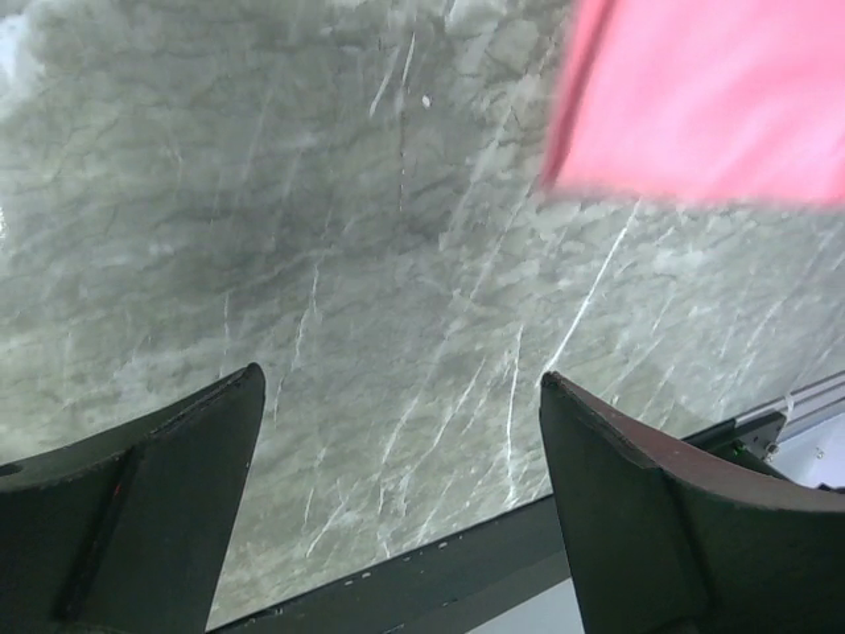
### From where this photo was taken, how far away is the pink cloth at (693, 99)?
About 24.5 centimetres

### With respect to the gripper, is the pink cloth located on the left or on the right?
Right

